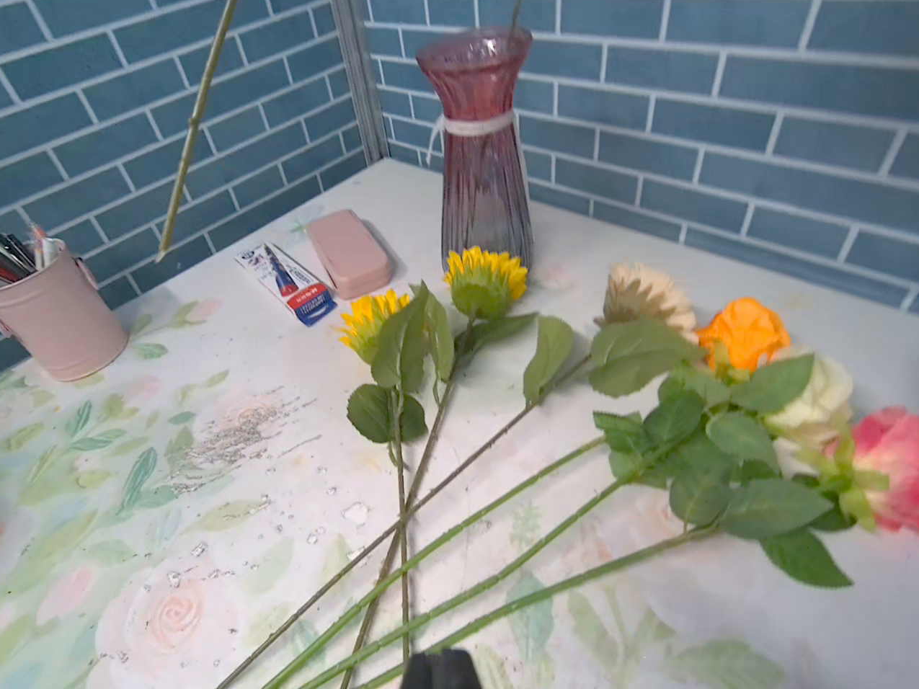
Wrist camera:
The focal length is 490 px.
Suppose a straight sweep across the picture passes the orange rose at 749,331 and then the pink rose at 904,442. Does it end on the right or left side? Right
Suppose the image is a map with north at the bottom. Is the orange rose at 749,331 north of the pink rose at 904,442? No
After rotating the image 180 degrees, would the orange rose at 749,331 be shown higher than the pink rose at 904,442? No
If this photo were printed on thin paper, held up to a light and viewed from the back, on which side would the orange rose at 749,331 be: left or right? Left
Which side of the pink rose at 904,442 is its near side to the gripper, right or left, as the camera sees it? Left
